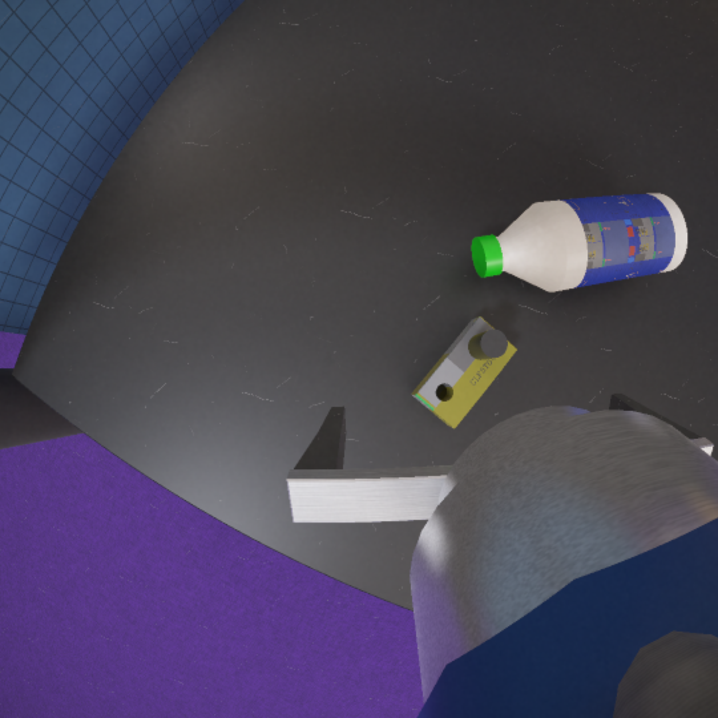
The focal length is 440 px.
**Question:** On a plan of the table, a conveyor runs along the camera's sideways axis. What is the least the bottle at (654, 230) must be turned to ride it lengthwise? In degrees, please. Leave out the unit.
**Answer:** 12

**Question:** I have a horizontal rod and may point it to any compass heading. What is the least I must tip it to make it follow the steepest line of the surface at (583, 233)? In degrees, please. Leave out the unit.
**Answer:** 3

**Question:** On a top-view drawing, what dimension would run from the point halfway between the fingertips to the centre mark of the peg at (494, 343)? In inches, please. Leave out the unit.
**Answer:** 2.2

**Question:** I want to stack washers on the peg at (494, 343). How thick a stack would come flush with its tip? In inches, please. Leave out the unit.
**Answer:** 1.3

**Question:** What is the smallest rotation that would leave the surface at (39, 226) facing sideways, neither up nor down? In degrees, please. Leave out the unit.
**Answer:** 0

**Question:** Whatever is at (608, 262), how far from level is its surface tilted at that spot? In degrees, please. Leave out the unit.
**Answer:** 44

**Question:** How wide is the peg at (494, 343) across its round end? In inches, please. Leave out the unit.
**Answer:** 0.8

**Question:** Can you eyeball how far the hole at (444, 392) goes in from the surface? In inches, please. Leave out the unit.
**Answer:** 0.9

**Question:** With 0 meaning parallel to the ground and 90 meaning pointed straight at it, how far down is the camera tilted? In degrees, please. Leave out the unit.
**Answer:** 88

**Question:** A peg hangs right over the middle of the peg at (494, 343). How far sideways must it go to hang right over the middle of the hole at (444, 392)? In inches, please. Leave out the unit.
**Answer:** 1.7

